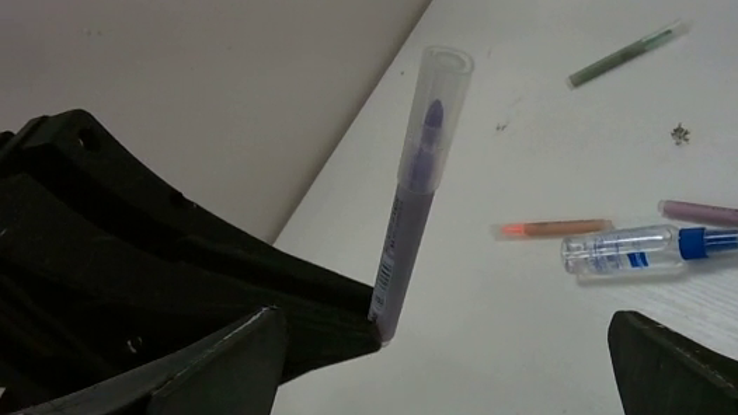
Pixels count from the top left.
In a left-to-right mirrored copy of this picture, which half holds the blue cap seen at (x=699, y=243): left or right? left
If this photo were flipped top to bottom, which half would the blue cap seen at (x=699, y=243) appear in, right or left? right
